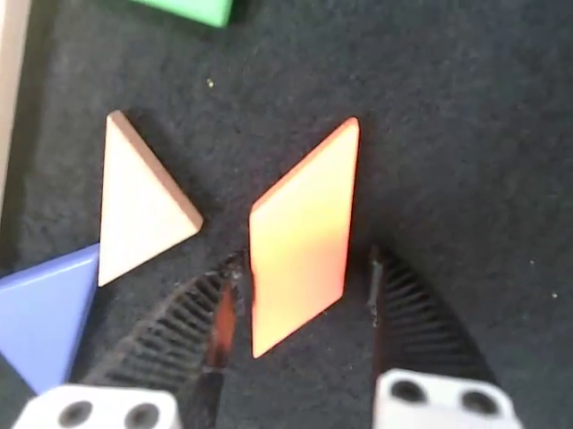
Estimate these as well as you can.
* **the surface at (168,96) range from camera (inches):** 4
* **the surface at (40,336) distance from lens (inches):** 5
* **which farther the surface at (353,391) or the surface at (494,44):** surface at (353,391)
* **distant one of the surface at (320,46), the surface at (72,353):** surface at (72,353)
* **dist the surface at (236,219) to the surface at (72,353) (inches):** 3
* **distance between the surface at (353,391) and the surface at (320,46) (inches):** 5
